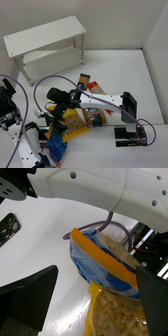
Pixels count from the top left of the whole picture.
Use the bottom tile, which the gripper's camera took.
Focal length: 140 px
How far is the blue bag seen at 99,259 laterally from where the fingertips are?
0.3 cm to the right

Report the distance the blue bag seen at 99,259 lies ahead of the fingertips along the gripper's heading.
1.0 cm

In which direction and by how much should the end effector translate sideways to align with the yellow windowed bag seen at 121,316?
(A) 4.3 cm to the right
(B) 4.3 cm to the left
(A)

